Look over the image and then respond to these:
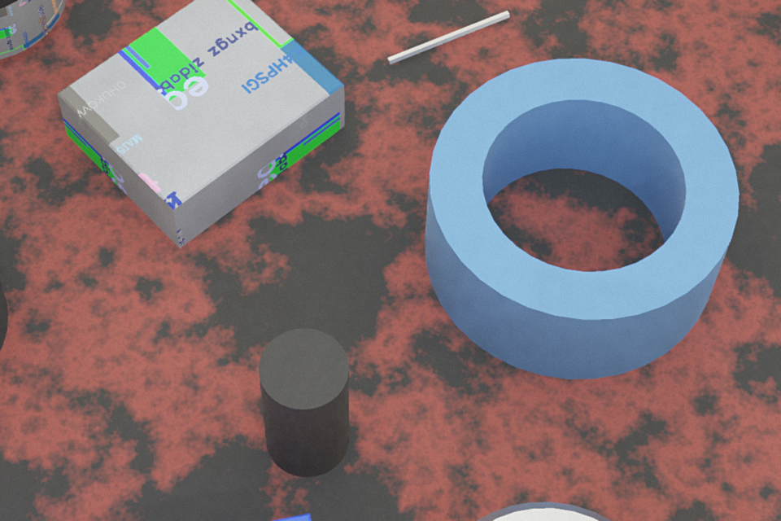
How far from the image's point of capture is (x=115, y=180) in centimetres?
68.6

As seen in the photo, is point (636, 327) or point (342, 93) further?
point (342, 93)

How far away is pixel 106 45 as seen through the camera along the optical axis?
0.72 m

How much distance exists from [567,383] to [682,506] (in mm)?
63

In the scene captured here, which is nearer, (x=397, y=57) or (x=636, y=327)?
(x=636, y=327)

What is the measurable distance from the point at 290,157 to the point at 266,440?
12.4 centimetres

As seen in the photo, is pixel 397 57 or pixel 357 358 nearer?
pixel 357 358

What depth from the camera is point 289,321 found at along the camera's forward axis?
2.165 feet

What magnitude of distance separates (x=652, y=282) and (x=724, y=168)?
0.190 feet

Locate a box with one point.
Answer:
[202, 112]

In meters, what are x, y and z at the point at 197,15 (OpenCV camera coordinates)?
(-0.078, -0.099, 0.695)

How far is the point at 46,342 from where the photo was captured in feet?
2.14

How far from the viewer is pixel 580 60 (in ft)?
2.18

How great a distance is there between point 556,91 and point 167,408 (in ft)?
0.62

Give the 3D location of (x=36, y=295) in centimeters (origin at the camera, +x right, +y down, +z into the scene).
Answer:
(-13.7, 1.4, 66.3)

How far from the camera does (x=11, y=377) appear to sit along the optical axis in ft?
2.12

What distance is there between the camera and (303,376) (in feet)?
1.92

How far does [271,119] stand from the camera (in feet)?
2.20
